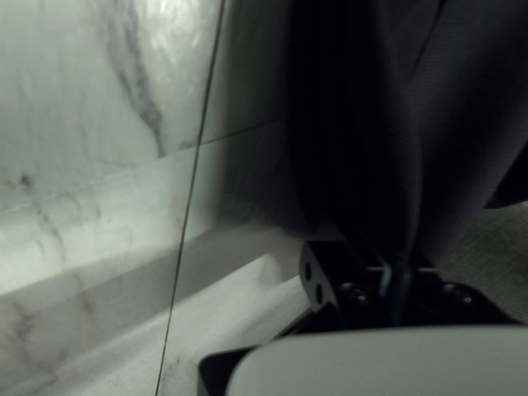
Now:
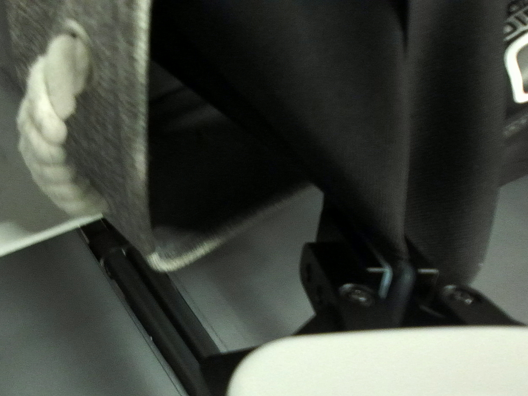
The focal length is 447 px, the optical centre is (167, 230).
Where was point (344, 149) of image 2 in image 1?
moved
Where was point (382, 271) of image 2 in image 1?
on the gripper
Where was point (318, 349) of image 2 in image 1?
on the gripper
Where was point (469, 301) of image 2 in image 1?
on the gripper
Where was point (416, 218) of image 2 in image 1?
moved
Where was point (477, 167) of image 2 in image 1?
moved
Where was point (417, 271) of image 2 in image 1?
on the gripper
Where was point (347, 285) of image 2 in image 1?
on the gripper
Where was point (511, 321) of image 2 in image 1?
on the gripper
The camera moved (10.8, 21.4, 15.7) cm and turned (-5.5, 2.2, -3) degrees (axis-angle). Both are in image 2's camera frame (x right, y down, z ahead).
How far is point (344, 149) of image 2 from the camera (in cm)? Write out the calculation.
In image 1: it moved, so can't triangulate
Estimated depth ≈ 11.8 cm
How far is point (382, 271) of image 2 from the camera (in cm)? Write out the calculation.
In image 1: it moves with the camera, so can't triangulate
Estimated depth ≈ 12.0 cm
